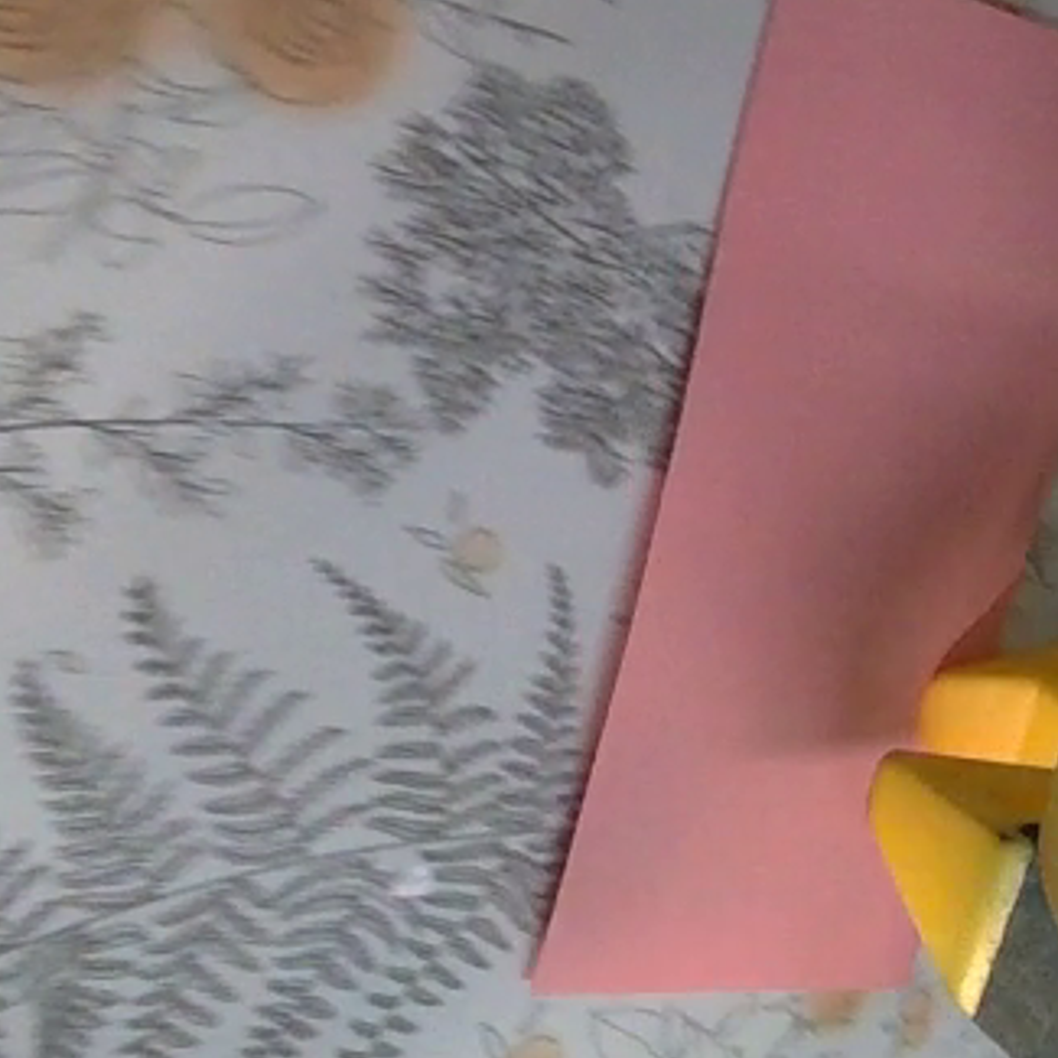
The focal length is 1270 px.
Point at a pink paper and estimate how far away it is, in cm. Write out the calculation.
Pixel: (942, 154)
Edges: (736, 987), (982, 5)
Apparent size = √((982 - 736)² + (987 - 5)²) = 1012 px
Real size ≈ 19.7 cm
Distance from the camera = focal length · real size / apparent size = 1270 · 19.7 / 1012 = 24.7 cm
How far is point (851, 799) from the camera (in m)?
0.255
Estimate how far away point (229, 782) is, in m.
0.197
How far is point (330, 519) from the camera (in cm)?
19.9
